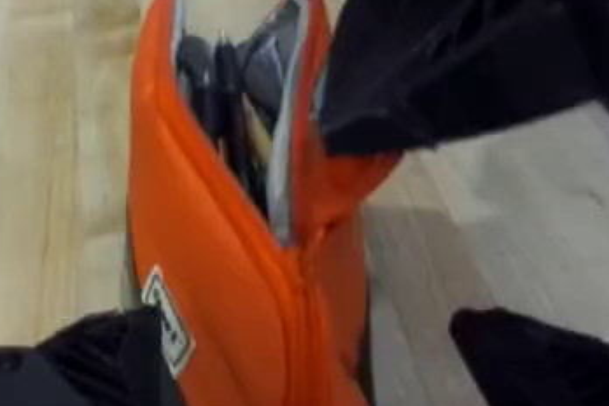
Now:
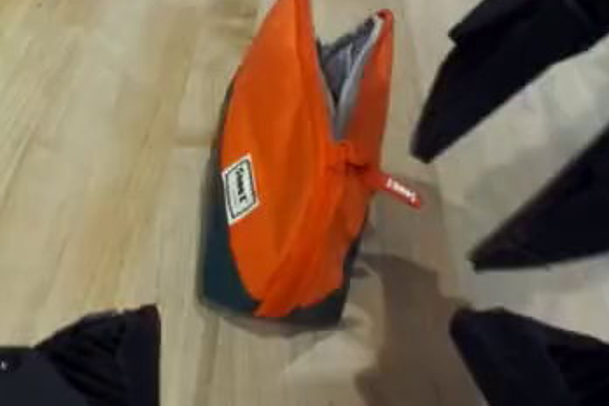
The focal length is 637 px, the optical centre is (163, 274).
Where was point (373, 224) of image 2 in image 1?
[374, 278]
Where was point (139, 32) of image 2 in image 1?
[0, 87]
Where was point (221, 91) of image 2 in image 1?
[124, 141]
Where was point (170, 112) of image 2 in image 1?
[68, 193]
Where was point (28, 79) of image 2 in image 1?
out of view
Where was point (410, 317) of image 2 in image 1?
out of view
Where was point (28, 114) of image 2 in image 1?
out of view
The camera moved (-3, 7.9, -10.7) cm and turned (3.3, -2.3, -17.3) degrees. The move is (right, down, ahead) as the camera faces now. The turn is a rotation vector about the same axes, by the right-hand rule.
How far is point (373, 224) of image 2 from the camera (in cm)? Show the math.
Same point in image 1: (374, 278)
Lens distortion: small
Corrected for the turn = (374, 278) rotated by (-3.3, 2.3, 17.3) degrees = (387, 382)
Disparity in y = 382 - 224 = 158 px
Pixels from centre = 382 - 274 = 108 px
Depth = (focal length * move down - pixels from centre * move ahead) / disparity = (637 * 7.9 - 108 * (-10.7)) / 158 = (5032.3 - (-1155.6)) / 158 = 6187.9 / 158 = 39.2 cm
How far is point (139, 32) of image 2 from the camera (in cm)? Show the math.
Same point in image 1: (0, 87)
Lens distortion: small
Corrected for the turn = (0, 87) rotated by (-3.3, 2.3, 17.3) degrees = (85, 92)
Disparity in y = 92 - 32 = 60 px
Pixels from centre = 92 - 274 = -182 px
Depth = (focal length * move down - pixels from centre * move ahead) / disparity = (637 * 7.9 - (-182) * (-10.7)) / 60 = (5032.3 - 1947.4) / 60 = 3084.9 / 60 = 51.4 cm
